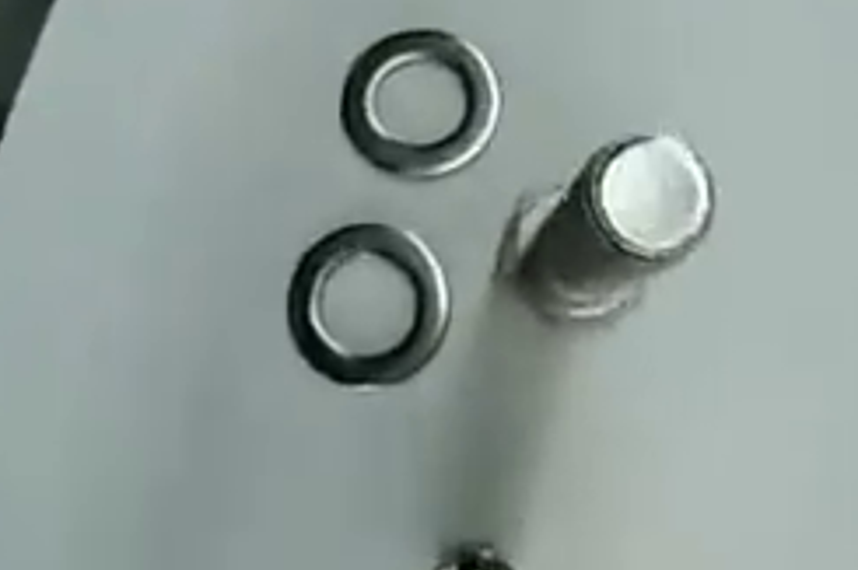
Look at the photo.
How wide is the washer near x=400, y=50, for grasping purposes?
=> 36 mm
